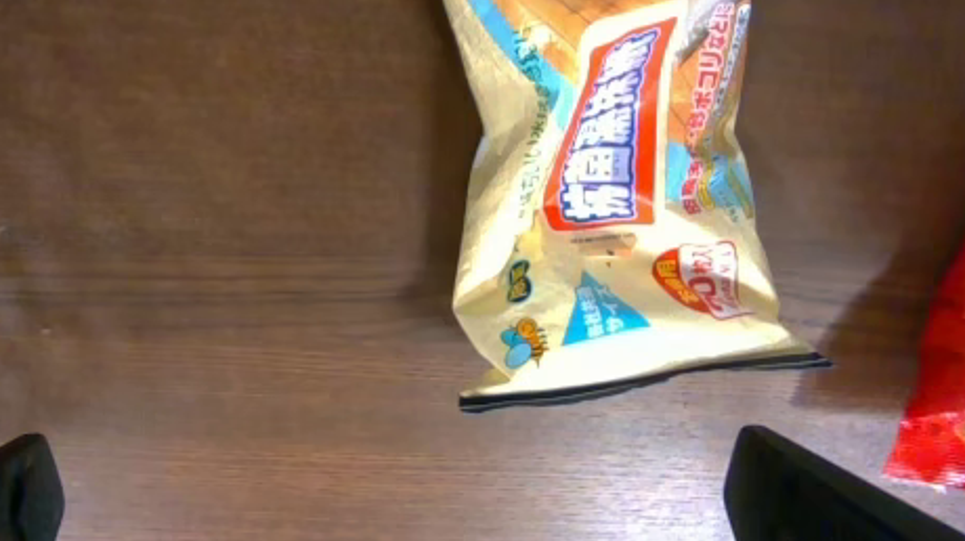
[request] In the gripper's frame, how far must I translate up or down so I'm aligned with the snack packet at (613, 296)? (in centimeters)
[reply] 6 cm down
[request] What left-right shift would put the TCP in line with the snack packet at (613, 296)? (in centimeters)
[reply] 8 cm to the right
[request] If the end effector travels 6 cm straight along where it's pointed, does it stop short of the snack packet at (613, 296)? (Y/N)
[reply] Y
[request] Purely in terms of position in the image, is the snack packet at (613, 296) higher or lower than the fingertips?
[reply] higher
